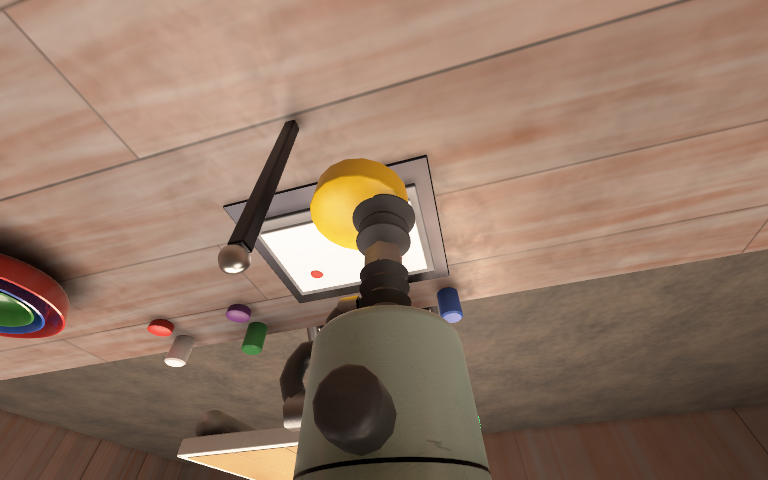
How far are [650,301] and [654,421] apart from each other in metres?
2.792

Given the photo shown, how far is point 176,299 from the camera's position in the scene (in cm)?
52.7

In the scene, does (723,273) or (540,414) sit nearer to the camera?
(723,273)

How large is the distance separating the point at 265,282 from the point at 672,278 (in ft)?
7.500

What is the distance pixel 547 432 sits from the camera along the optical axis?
12.473 feet

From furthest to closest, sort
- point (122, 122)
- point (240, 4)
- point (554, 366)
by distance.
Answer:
1. point (554, 366)
2. point (122, 122)
3. point (240, 4)

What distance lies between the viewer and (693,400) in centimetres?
329.9

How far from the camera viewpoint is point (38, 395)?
2.736 m

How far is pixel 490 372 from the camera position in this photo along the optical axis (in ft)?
8.719

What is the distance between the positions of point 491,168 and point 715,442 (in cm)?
511.2

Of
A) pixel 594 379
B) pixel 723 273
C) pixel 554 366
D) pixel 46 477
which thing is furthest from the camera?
pixel 46 477

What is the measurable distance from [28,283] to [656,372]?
12.736ft

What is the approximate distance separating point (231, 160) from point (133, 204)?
153 mm

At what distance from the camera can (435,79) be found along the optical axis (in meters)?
0.296

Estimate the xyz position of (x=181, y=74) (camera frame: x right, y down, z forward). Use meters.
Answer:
(-0.187, -0.153, 0.287)

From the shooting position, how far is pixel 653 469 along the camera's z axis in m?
3.343

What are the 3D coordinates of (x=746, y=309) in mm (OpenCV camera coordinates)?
(2409, 462, 2066)

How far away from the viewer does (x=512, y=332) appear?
2193mm

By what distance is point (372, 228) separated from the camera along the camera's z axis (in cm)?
10.8

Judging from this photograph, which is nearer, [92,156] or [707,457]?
[92,156]

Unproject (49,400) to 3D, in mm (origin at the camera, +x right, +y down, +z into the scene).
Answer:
(-3036, 1457, 2821)

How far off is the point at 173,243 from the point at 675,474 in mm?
5047

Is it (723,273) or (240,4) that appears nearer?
(240,4)
